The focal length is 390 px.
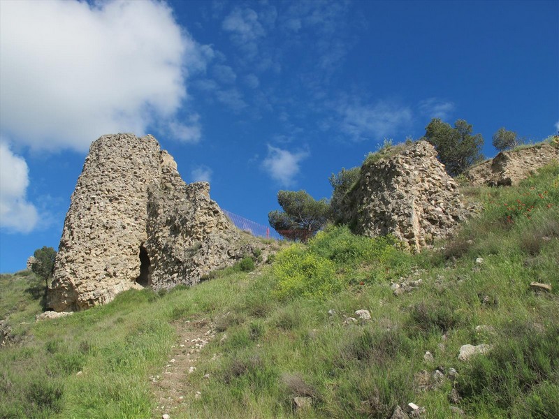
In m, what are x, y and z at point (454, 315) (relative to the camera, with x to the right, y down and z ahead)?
(2.49, 1.51, 5.51)

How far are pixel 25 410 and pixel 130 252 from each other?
12.3m

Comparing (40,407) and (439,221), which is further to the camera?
(439,221)

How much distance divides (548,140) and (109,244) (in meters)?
18.4

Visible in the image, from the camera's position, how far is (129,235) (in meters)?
17.4

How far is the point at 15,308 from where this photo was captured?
1858 centimetres

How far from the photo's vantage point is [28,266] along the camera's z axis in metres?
30.3

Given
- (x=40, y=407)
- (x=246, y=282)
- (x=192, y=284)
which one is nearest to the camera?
(x=40, y=407)

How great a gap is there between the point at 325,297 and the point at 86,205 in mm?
12946

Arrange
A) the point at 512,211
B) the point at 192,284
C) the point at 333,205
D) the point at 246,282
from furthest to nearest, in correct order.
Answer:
the point at 333,205, the point at 192,284, the point at 246,282, the point at 512,211

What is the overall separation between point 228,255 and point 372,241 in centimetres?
649

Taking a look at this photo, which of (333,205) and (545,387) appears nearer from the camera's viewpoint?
(545,387)

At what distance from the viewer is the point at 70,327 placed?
13.5 metres

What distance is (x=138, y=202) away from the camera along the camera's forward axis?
59.8 ft

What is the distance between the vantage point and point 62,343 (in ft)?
31.0

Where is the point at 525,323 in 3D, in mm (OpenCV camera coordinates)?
(2889, 1340, 4535)

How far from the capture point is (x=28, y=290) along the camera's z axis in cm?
2184

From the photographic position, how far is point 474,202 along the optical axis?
11836 mm

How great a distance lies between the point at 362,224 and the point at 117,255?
35.4 feet

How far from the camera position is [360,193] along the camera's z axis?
44.6 feet

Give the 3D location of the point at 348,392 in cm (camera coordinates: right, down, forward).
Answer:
(77, 205, 432)

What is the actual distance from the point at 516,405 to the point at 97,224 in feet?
54.4
